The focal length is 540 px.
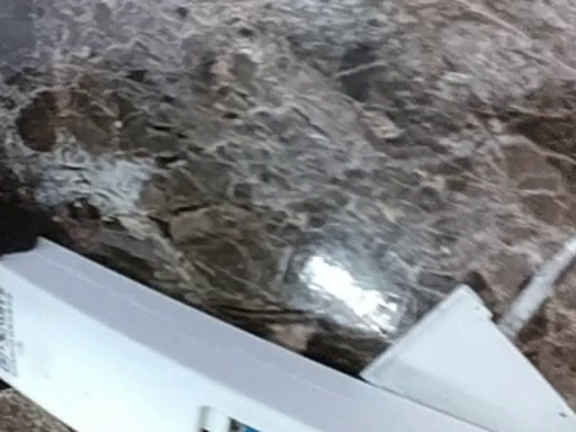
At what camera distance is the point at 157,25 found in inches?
4.25

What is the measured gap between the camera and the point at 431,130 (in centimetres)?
8.9

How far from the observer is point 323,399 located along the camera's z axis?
89 mm

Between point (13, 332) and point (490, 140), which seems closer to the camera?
point (490, 140)

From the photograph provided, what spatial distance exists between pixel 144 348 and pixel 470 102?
0.236ft

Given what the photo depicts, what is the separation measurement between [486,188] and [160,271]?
71mm

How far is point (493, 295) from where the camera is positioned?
0.291ft

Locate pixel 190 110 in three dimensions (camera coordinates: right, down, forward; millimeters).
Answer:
(-20, -22, 108)

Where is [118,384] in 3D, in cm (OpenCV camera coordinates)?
(-3.4, 3.3, 9.9)

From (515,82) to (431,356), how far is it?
0.051 meters

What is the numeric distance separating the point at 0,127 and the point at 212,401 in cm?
9.9

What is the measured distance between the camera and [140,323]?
100mm

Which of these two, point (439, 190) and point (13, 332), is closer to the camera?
point (439, 190)

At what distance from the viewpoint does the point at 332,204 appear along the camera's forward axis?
0.324 ft

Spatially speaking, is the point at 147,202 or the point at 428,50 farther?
the point at 147,202

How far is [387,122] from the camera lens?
0.092 metres

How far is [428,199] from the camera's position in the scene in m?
0.091

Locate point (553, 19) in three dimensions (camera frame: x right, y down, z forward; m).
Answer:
(0.044, -0.033, 0.078)

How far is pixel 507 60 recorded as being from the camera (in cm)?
8.2

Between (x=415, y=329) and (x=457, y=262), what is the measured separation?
0.015 metres

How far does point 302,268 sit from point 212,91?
40 mm
